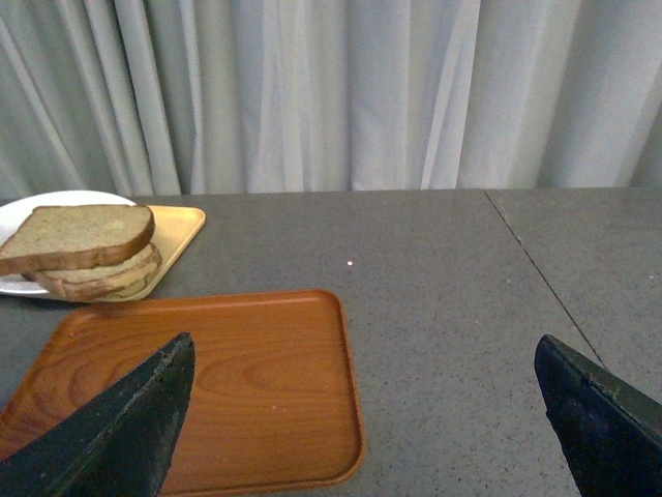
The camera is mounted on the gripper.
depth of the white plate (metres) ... 0.59
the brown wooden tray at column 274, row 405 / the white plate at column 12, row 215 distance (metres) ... 0.50
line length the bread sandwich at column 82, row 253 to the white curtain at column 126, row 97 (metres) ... 0.31
